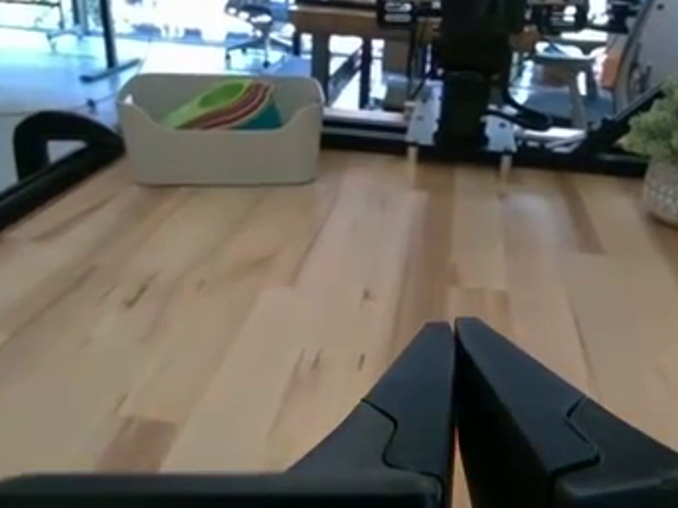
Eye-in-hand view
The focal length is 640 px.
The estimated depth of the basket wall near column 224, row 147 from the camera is 62.9cm.
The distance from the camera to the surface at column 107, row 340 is 40.6cm.
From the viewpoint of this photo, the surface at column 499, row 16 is 50.6cm away.
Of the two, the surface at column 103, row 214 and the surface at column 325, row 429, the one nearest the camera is the surface at column 325, row 429.
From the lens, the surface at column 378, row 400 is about 7.5cm away.
